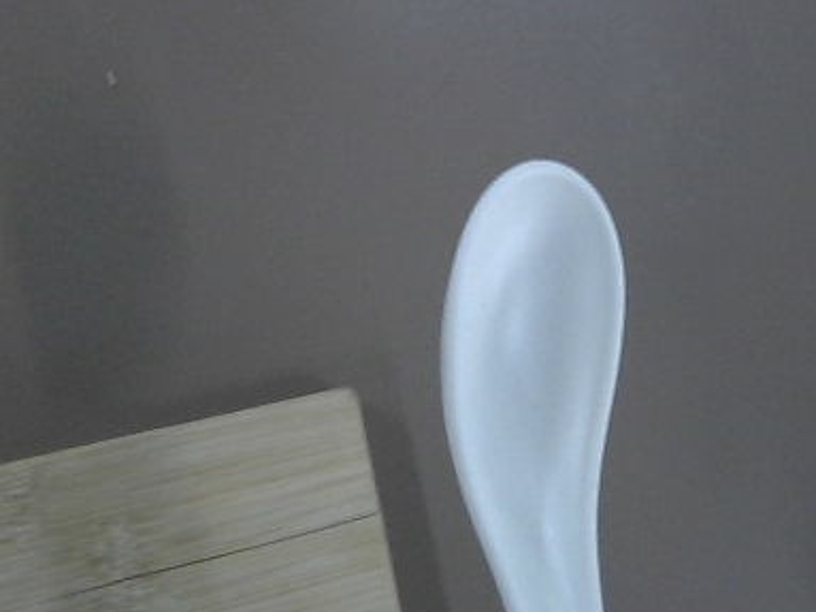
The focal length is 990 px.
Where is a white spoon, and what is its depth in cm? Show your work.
Position in the image: (533, 327)
Edge pixels: (457, 470), (599, 470)
Apparent size = 599 − 457 = 142 px
Actual size ≈ 2.5 cm
Depth = focal length × actual size / apparent size = 990 × 2.5 / 142 = 17.4 cm
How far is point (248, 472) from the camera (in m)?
0.25
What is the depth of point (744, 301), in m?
0.31
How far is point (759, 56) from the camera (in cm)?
33.3
